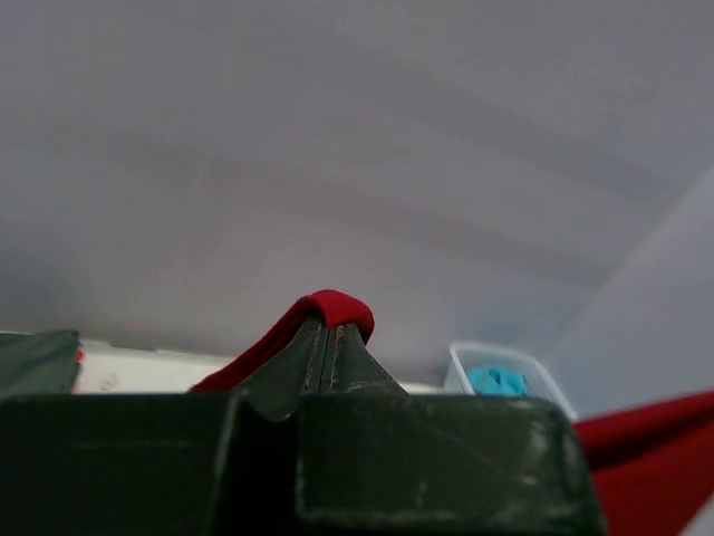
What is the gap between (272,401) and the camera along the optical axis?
74mm

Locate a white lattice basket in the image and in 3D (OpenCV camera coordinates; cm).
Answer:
(491, 348), at (31.5, 16.9, 96.4)

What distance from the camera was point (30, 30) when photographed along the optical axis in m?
0.443

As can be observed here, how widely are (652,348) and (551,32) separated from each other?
592 mm

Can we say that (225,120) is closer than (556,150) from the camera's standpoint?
Yes

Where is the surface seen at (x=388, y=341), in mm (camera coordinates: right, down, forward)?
(81, 138, 881)

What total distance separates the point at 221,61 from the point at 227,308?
1.274 feet

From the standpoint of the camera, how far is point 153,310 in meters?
0.706

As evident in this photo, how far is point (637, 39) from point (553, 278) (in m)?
0.430

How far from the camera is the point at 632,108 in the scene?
2.135ft

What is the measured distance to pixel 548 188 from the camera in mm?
715

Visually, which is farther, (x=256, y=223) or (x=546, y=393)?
(x=546, y=393)

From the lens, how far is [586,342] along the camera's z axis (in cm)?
92.0

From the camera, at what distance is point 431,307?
0.842 meters

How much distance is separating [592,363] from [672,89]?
0.526m

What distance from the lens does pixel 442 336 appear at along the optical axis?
90.8 centimetres

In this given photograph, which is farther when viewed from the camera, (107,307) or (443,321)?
(443,321)

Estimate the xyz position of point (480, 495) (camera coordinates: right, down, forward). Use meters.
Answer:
(0.009, 0.015, 0.030)
